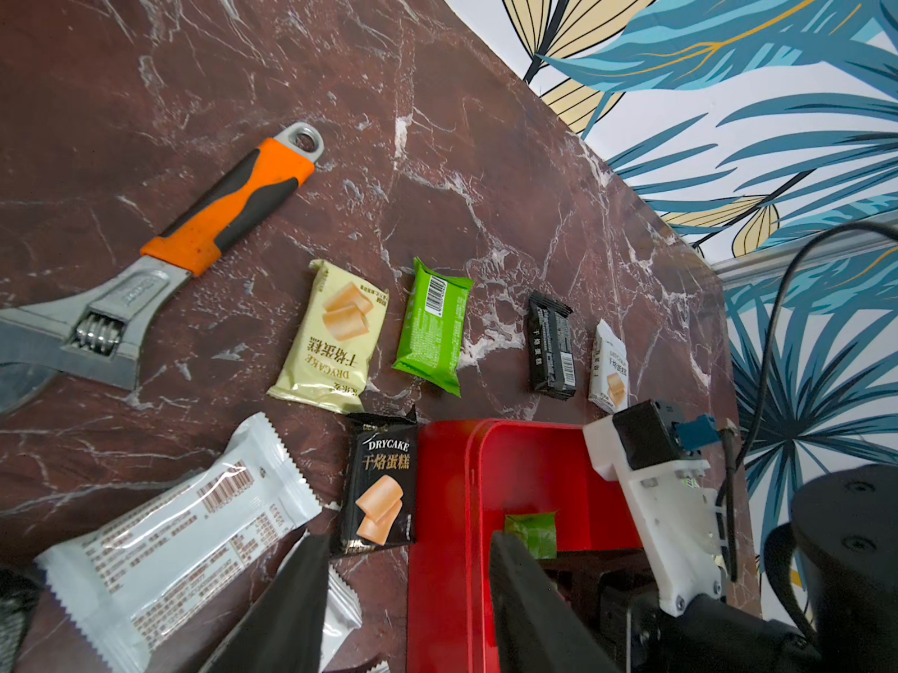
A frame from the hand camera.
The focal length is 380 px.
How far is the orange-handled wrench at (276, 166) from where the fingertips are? approximately 0.194 m
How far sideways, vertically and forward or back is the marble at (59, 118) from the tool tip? left by 0.157 m / up by 0.093 m / forward by 0.131 m
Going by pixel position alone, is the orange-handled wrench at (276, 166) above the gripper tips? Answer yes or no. yes
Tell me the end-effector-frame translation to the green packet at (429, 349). right by 0.015 m / down by 0.031 m / forward by 0.154 m
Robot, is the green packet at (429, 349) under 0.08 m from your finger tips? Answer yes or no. no
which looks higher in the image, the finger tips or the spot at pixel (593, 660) the finger tips
